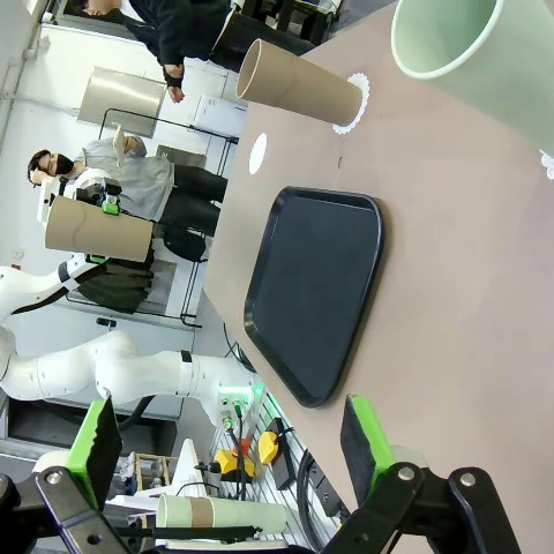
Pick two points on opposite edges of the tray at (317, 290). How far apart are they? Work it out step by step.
Actual span ≈ 26.5 cm
Edge pixels: (284, 382), (338, 191)
Span in the image = sqrt((338 - 284)^2 + (382 - 191)^2) = 198 px
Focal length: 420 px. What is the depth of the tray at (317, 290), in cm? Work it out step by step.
Distance = focal length * actual span / span in the image = 420 * 26.5 / 198 = 56.2 cm
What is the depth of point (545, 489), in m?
0.190
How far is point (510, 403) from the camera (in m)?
0.241
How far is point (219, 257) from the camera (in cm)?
104.3
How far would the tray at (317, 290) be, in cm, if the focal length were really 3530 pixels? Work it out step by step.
Distance = focal length * actual span / span in the image = 3530 * 26.5 / 198 = 472.4 cm
